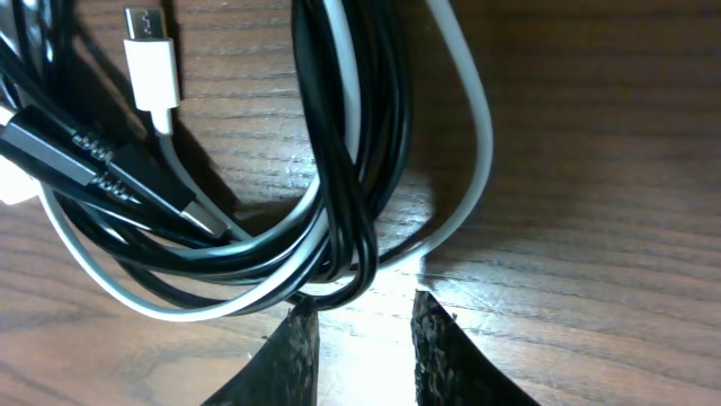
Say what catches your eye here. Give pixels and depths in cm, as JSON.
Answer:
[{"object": "black plug", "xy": [148, 178], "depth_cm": 9.8}, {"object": "white plug", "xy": [147, 51], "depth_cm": 8.9}]

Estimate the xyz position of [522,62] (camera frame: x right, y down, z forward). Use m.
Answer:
(0.034, -0.029, 0.075)

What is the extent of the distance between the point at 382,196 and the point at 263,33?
47mm

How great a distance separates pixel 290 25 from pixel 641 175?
0.08 m

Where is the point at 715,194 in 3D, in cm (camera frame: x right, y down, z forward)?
(7.6, -0.1, 7.7)

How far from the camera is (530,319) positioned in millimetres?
100

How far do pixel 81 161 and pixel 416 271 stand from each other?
95 mm

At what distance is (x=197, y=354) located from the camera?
0.462ft

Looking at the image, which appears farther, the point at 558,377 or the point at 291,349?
the point at 558,377

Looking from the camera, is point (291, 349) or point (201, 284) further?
point (201, 284)

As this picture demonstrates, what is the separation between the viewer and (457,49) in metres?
0.08

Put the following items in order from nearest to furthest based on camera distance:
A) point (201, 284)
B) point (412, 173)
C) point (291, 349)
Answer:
1. point (291, 349)
2. point (412, 173)
3. point (201, 284)

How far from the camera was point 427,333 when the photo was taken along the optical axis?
7.5 cm

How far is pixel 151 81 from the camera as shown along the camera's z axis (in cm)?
9.2

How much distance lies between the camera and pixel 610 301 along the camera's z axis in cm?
9.2

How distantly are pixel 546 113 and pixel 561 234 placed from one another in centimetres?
3.0

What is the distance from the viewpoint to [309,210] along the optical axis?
95 millimetres

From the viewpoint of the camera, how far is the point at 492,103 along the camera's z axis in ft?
0.26
